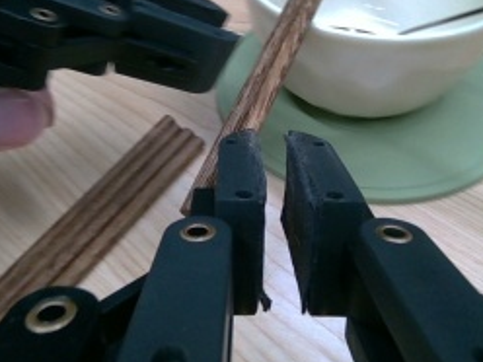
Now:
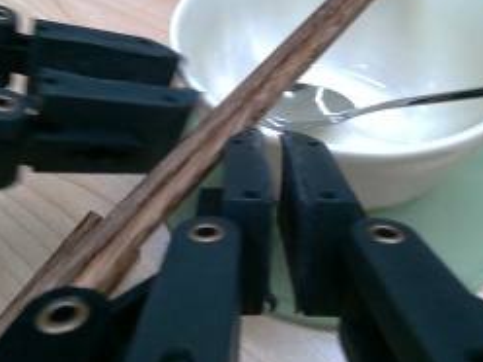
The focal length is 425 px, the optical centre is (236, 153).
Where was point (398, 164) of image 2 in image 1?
[410, 51]
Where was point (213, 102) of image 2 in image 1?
[274, 7]
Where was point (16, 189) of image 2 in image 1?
[104, 102]
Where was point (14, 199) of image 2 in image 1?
[103, 108]
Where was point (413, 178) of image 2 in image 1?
[424, 71]
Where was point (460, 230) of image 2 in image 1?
[466, 139]
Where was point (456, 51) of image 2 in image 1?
out of view
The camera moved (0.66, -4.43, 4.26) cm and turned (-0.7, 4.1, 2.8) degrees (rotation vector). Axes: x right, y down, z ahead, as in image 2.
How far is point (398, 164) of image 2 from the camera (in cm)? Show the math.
In image 1: (410, 51)
Lens distortion: small
Without the rotation = (410, 51) rotated by (0.7, -4.1, -2.8) degrees = (371, 41)
Shift in y = 41 - 164 = -123 px
Pixels from centre = 41 - 153 = -112 px
Depth = (focal length * move down - pixels from centre * move ahead) / shift = (425 * (-4.43) - (-112) * 4.26) / (-123) = (-1882.75 - (-477.12)) / (-123) = -1405.63 / (-123) = 11.4 cm
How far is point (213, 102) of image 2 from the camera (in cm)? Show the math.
In image 1: (274, 7)
Lens distortion: small
Without the rotation = (274, 7) rotated by (0.7, -4.1, -2.8) degrees = (236, 1)
Shift in y = 1 - 102 = -101 px
Pixels from centre = 1 - 153 = -152 px
Depth = (focal length * move down - pixels from centre * move ahead) / shift = (425 * (-4.43) - (-152) * 4.26) / (-101) = (-1882.75 - (-647.52)) / (-101) = -1235.23 / (-101) = 12.2 cm
